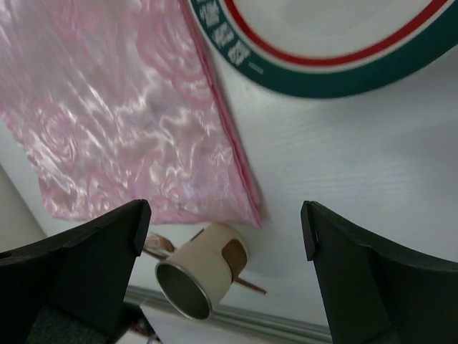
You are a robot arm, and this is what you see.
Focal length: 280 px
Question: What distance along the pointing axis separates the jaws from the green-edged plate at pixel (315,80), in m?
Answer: 0.086

